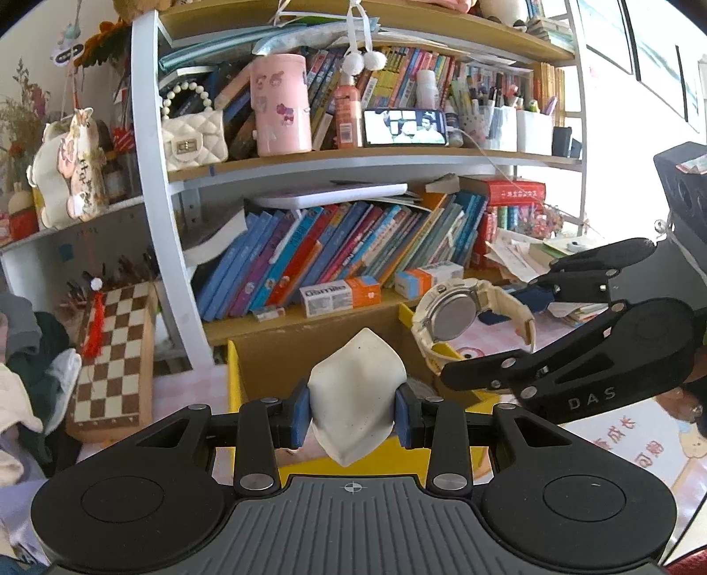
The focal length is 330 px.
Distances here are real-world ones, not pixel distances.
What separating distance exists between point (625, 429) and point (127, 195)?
0.878 meters

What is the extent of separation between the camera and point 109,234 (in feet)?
2.077

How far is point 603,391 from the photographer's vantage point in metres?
0.094

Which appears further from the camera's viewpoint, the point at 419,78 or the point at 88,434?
the point at 419,78

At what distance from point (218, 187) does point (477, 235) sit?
0.610m

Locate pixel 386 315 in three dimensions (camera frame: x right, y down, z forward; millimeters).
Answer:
(43, 13, 447)

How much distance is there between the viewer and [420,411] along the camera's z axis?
10.6 cm

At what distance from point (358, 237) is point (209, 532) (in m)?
0.609

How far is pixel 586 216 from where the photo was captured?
2.247ft

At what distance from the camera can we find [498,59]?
519 mm

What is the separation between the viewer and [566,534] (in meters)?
0.038

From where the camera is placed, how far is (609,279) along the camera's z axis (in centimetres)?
14.2

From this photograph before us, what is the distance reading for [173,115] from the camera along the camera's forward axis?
16.17 inches

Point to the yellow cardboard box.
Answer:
(234, 389)

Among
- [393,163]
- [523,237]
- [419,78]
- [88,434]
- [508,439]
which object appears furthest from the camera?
[523,237]

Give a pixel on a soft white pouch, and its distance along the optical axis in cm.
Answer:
[356, 398], 12.9 cm

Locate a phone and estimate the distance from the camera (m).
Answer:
(404, 127), 0.516 m

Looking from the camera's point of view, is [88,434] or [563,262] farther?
[88,434]

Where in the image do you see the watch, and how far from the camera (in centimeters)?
(455, 316), 20.9 centimeters

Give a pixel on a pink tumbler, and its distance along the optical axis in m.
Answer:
(281, 104), 0.406 m

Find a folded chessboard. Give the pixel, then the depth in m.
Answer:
[115,354], 0.408 m

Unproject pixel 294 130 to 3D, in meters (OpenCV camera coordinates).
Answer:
(-0.088, -0.258, 0.433)

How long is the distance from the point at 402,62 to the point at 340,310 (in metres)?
0.504
